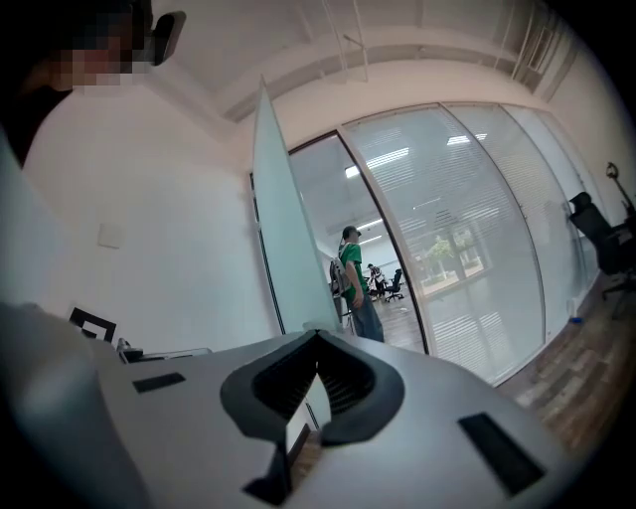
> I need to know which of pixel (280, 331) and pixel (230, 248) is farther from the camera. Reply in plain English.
Pixel (280, 331) is further.
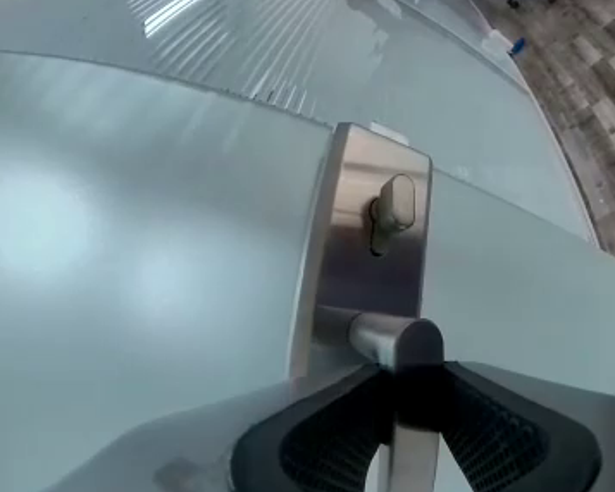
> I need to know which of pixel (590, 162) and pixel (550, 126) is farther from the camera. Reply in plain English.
Pixel (550, 126) is further.
